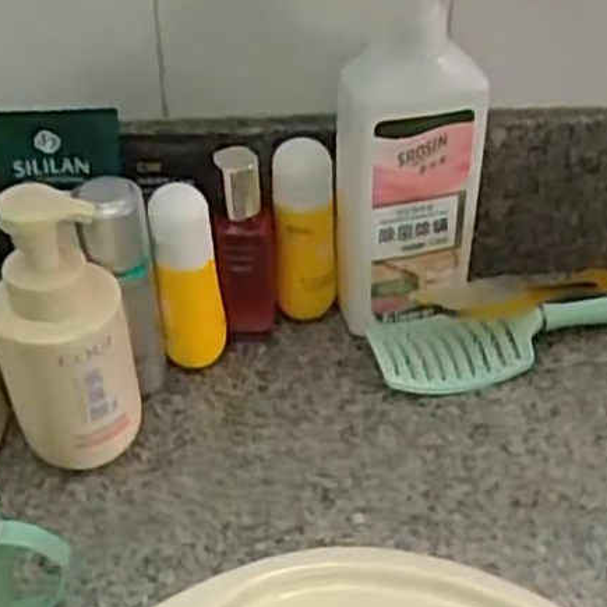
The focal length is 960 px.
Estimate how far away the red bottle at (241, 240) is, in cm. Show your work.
Edges: (241, 145), (249, 335)
True size ~ 13.8 cm
Size in the image = sqrt((249 - 241)**2 + (335 - 145)**2) = 190 px
Distance from the camera = focal length * true size / size in the image = 960 * 13.8 / 190 = 69.7 cm
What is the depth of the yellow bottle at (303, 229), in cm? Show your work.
Edges: (300, 136), (308, 321)
True size ~ 14.1 cm
Size in the image = sqrt((308 - 300)**2 + (321 - 136)**2) = 185 px
Distance from the camera = focal length * true size / size in the image = 960 * 14.1 / 185 = 73.2 cm
